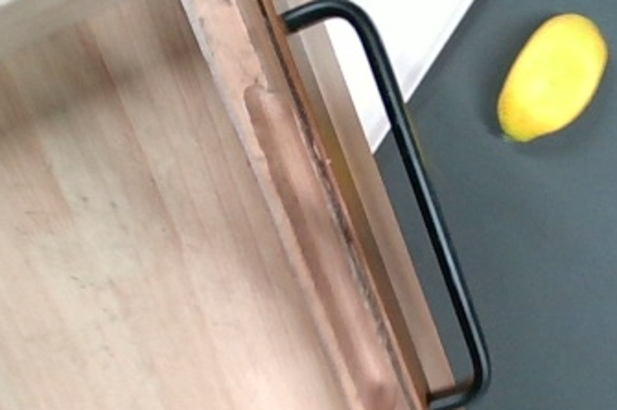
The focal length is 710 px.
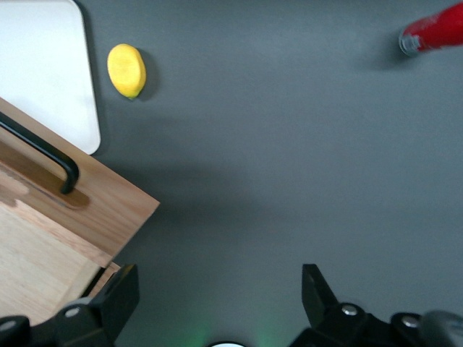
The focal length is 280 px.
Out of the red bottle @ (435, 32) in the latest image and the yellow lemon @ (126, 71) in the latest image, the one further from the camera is the yellow lemon.
